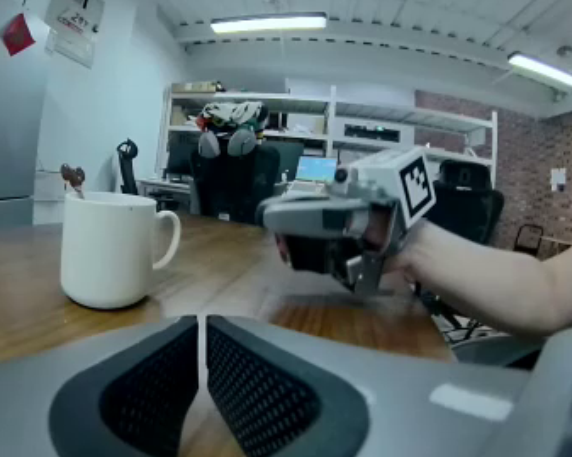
Estimate the extra distance from the camera to the spot at pixel [367, 63] compared with the spot at pixel [70, 78]. Use mm. Number only.
1671
Any idea how far the spot at pixel [367, 63] is from the mug seen at [107, 250] (mm)? Number only.
3452
Is the spot at pixel [403, 85] more than 1000 mm from where the picture was taken?
Yep.
Could you check if the mug seen at [107, 250] is closer to the camera than 94 mm?
Nope.
What's the straight distance from the spot at pixel [56, 310] over to the spot at pixel [403, 85] (mm)? Number only.
3579
